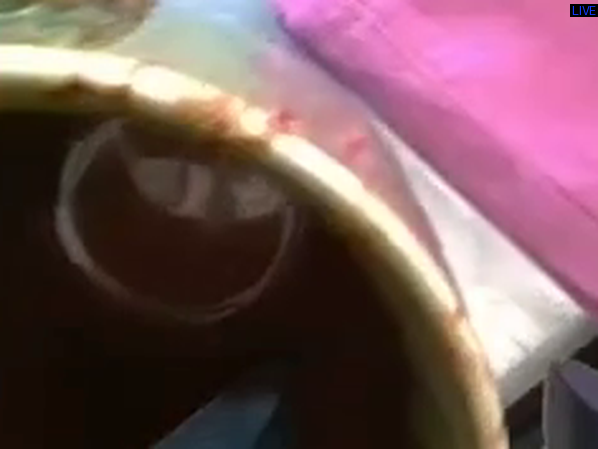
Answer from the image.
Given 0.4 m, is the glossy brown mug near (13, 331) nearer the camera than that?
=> yes
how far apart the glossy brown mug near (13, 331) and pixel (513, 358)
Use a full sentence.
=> Measured in 3D, the distance from the glossy brown mug near (13, 331) to pixel (513, 358) is 0.128 m.
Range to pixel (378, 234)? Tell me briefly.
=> The camera is separated from pixel (378, 234) by 0.085 m.
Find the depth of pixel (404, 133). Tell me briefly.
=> In camera coordinates, pixel (404, 133) has a depth of 0.189 m.
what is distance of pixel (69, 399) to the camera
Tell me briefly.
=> The photo places pixel (69, 399) at a depth of 0.182 m.
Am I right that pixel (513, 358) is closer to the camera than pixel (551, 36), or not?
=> no
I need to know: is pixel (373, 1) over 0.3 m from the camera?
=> no
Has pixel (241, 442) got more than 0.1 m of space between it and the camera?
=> no
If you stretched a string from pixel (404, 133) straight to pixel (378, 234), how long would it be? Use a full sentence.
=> A straight line from pixel (404, 133) to pixel (378, 234) would be 0.108 m long.
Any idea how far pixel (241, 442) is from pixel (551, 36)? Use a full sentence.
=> Measured point to point, pixel (241, 442) and pixel (551, 36) are 0.133 m apart.
